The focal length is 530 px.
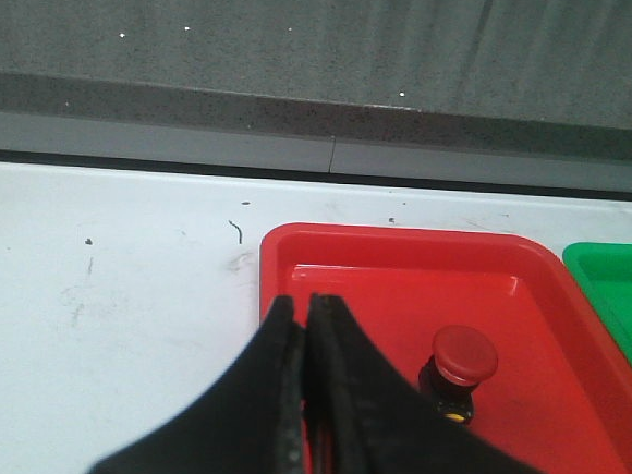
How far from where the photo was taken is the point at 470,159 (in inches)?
22.92

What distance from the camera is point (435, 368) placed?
12.86 inches

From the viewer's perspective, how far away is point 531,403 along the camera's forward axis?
0.391 meters

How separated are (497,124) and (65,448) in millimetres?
463

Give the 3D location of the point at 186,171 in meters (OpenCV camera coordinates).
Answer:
(-0.136, -0.069, 0.559)

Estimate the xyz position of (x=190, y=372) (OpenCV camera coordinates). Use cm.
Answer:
(-8.7, 9.3, 37.2)

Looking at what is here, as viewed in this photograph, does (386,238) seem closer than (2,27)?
Yes

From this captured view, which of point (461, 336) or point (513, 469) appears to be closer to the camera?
point (513, 469)

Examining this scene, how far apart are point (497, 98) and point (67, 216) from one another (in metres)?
0.447

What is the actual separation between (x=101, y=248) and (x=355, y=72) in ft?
1.043

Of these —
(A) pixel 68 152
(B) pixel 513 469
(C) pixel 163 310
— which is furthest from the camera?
(A) pixel 68 152

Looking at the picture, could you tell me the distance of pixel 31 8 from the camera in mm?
594

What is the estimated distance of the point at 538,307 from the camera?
46.4 cm

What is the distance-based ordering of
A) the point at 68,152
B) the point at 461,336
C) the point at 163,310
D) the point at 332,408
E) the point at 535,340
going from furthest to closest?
the point at 68,152, the point at 535,340, the point at 163,310, the point at 461,336, the point at 332,408

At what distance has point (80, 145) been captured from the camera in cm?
53.4

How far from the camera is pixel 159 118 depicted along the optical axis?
20.24 inches

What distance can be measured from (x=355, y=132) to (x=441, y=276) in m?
0.168

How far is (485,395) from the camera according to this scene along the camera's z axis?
1.282ft

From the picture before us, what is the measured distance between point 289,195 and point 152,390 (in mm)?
254

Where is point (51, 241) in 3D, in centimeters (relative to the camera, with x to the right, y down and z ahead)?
(-22.3, 0.3, 45.3)

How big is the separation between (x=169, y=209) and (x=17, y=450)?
0.244m

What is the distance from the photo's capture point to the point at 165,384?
362mm
